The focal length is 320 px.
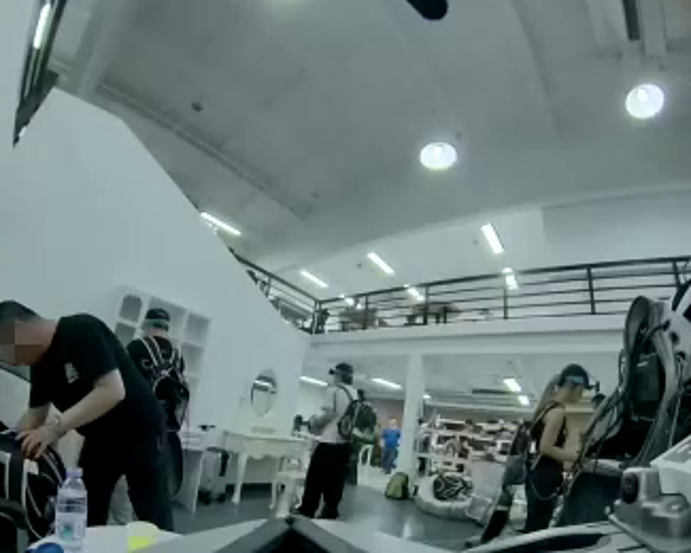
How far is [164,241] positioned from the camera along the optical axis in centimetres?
295.6

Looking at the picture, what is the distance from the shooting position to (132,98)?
5.09 metres

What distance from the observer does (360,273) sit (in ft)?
25.32

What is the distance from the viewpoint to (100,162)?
8.464 ft

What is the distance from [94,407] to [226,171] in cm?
637.7

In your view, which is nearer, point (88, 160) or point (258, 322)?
point (88, 160)

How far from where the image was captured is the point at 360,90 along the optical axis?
198.44 inches

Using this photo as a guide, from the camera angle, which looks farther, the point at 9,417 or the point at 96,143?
the point at 96,143

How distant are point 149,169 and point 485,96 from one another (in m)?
4.68

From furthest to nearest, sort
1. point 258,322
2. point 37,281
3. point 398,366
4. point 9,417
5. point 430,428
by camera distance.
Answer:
1. point 398,366
2. point 430,428
3. point 258,322
4. point 37,281
5. point 9,417

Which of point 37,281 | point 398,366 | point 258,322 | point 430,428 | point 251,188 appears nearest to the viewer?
point 37,281

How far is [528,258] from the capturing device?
6.55 meters

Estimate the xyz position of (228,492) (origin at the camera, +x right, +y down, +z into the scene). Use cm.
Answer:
(-116.6, 220.0, 263.0)

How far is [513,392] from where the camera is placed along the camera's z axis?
5684mm

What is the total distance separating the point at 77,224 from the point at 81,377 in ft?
7.01

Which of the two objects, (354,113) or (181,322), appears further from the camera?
(354,113)

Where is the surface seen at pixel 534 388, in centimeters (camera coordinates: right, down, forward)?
(372.0, 194.3, 564.2)

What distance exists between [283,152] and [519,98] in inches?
159.88

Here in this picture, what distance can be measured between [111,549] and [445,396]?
20.208 feet

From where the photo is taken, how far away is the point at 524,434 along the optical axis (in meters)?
1.91

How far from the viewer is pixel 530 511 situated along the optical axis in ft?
5.43

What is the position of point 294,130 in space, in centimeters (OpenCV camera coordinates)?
(-84.4, -266.5, 578.0)

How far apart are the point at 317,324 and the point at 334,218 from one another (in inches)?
94.80
